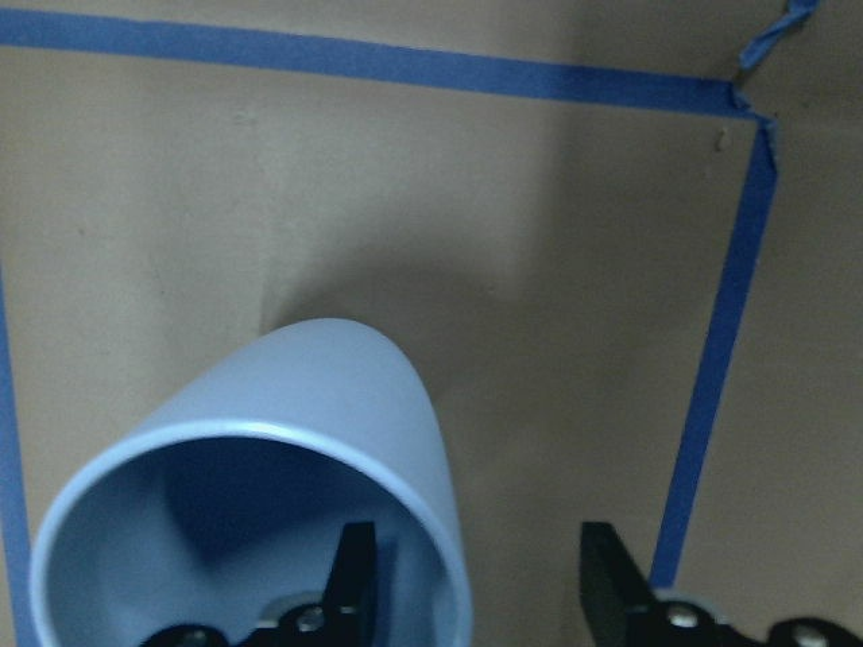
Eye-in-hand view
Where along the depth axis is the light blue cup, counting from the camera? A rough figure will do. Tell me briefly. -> It's 152 mm away.
